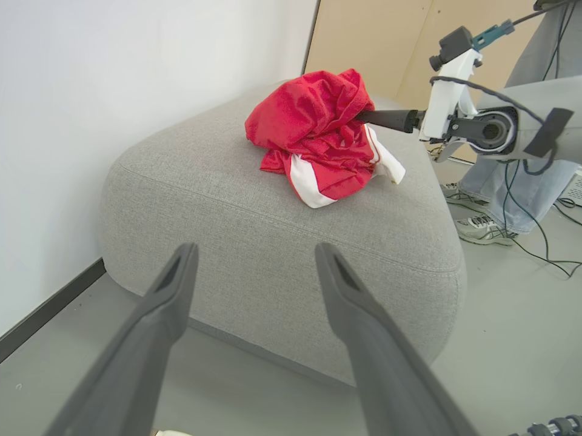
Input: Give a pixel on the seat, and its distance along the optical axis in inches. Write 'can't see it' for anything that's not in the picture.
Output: <214, 182>, 16 in
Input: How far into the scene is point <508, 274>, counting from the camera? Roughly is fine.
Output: 39 in.
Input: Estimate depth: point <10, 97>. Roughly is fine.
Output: 13 in.
